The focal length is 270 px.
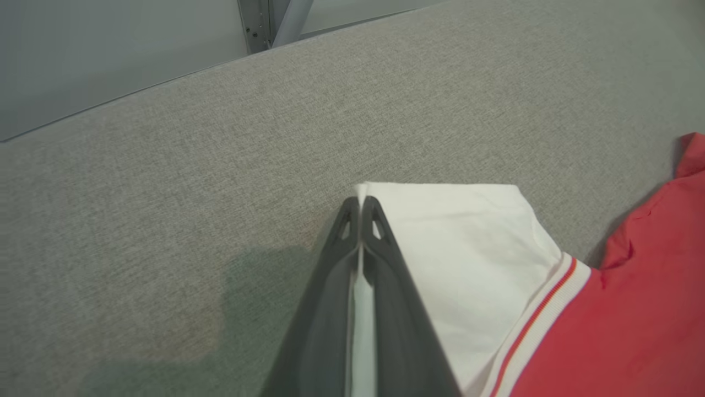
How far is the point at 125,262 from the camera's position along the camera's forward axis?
12.1cm

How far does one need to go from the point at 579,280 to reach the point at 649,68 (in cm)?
31.7

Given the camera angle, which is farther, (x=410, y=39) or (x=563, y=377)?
(x=410, y=39)

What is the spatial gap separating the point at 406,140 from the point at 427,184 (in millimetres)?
34

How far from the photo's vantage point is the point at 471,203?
0.535 ft

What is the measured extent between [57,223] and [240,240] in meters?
0.09

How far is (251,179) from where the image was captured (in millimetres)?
148

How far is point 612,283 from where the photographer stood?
0.16 metres

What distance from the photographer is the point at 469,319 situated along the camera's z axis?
5.44 inches

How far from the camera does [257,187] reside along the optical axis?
0.15 metres

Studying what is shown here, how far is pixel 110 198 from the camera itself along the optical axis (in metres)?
0.13

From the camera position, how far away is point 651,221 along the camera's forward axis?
186mm

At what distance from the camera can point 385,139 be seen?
6.85 inches

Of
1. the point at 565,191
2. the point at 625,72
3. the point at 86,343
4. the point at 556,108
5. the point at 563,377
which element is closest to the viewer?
the point at 86,343

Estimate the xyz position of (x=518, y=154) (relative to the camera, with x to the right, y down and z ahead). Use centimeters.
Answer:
(11.9, -2.6, 19.1)

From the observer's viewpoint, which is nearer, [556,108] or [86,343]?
[86,343]

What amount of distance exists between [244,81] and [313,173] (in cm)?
8.2

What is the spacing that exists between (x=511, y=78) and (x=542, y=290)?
0.556 ft

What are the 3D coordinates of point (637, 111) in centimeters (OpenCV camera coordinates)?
(27.8, -7.7, 24.8)

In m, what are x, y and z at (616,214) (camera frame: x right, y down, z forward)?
(0.197, 0.018, 0.192)

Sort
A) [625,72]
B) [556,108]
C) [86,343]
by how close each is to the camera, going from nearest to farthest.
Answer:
[86,343]
[556,108]
[625,72]

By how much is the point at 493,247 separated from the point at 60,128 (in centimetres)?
25.4
